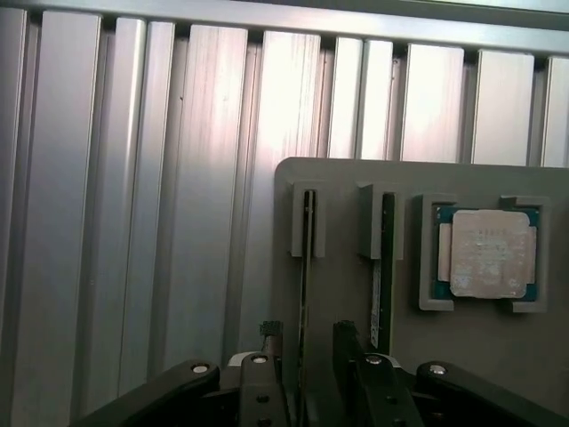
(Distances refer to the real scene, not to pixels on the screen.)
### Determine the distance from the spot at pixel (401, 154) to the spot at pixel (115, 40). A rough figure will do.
7 inches

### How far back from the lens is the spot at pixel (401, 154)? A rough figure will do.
7 inches

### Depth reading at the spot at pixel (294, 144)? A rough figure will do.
8 inches

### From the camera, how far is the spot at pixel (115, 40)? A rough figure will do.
8 inches

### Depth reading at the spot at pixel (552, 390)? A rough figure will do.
7 inches

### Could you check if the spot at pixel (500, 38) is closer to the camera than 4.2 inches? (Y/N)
N

